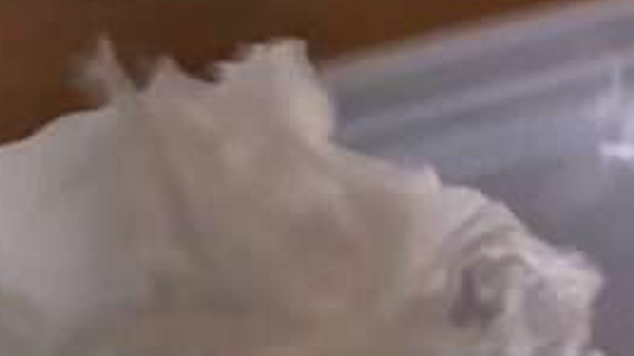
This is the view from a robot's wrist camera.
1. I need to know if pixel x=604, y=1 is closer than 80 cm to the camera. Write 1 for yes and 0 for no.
1
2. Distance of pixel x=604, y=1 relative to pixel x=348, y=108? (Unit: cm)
12.3
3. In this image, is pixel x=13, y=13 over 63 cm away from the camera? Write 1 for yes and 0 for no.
0
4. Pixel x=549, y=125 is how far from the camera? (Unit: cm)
33.3
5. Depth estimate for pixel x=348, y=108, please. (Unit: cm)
32.7
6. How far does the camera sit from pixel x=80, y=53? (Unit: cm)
31.6
